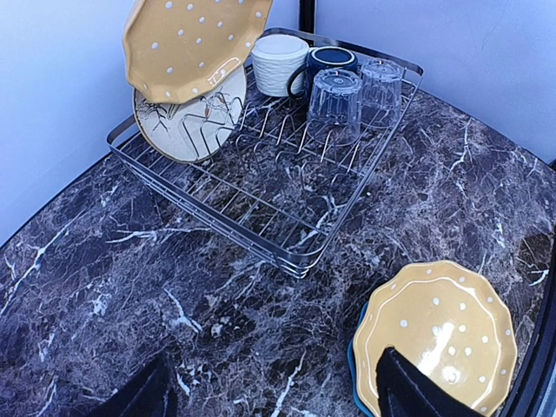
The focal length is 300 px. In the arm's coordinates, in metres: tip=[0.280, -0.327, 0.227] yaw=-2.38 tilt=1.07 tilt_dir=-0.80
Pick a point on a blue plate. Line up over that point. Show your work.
Blue plate: pixel (360, 404)
Where the gripper would land: (284, 391)
Gap right in the image: about 0.069 m
Gap up in the image: about -0.019 m
Image right, in the arm's axes = (cos(yaw), sin(yaw)) = (cos(-2.38), sin(-2.38)) = (-0.724, -0.690)
Image up, in the arm's axes = (-sin(yaw), cos(yaw)) = (0.690, -0.724)
Move = gap right * image right + gap up * image up = 0.069 * (-0.724, -0.690) + (-0.019) * (0.690, -0.724) = (-0.063, -0.034) m
New position = tip + move = (0.280, -0.327) + (-0.063, -0.034) = (0.217, -0.361) m
Distance to move = sqrt((-0.063)^2 + (-0.034)^2) = 0.072 m
Already lined up (within 0.02 m)? 0.072 >= 0.02, so no
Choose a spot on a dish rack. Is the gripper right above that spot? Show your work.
Dish rack: pixel (279, 190)
Where the gripper would land: (284, 391)
Gap right in the image: about 0.000 m
Gap up in the image: about 0.260 m
Image right, in the arm's axes = (cos(yaw), sin(yaw)) = (cos(-2.38), sin(-2.38)) = (-0.724, -0.690)
Image up, in the arm's axes = (-sin(yaw), cos(yaw)) = (0.690, -0.724)
Move = gap right * image right + gap up * image up = 0.000 * (-0.724, -0.690) + 0.260 * (0.690, -0.724) = (0.179, -0.188) m
New position = tip + move = (0.280, -0.327) + (0.179, -0.188) = (0.459, -0.515) m
Distance to move = sqrt(0.179^2 + (-0.188)^2) = 0.260 m
Lined up (within 0.02 m)? 0.260 >= 0.02, so no
